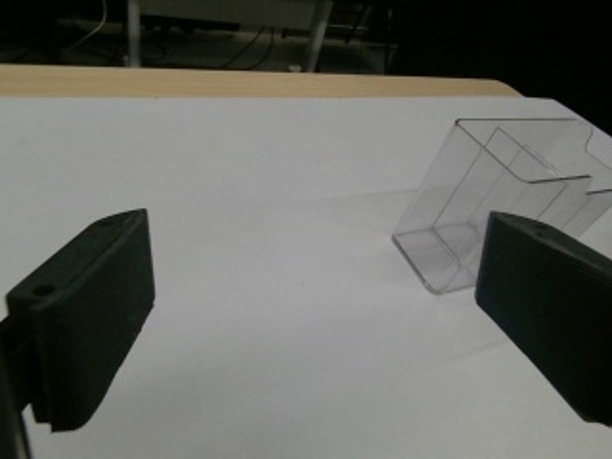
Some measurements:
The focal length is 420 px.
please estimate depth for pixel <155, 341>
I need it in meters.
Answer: 0.216 meters
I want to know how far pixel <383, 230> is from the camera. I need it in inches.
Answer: 12.8 inches
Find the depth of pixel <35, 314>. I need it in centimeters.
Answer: 6.1 centimeters
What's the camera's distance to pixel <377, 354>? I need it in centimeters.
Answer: 24.6 centimeters
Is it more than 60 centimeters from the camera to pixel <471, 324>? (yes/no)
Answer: no
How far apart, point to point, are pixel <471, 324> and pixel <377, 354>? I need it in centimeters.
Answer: 7.7 centimeters
